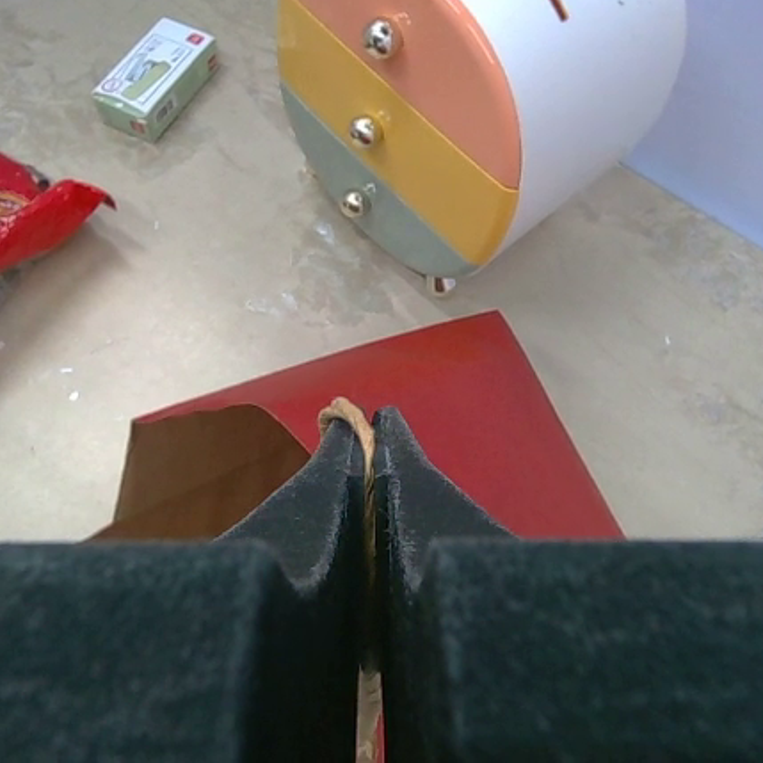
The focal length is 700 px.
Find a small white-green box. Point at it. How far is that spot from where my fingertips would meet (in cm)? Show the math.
Where the fingertips would meet: at (369, 419), depth ≈ 15.0 cm
Small white-green box: at (152, 86), depth ≈ 58.9 cm
Ahead = object depth - fingertip depth = 58.9 - 15.0 = 43.9 cm
Right of the fingertips ≈ -18.8 cm
Down from the fingertips ≈ -23.6 cm
Total distance = √(ahead² + right² + down²) = √(43.9² + (-18.8)² + (-23.6)²) = 53.3 cm
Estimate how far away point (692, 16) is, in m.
0.540
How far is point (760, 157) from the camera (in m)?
0.588
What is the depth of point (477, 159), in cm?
40.5
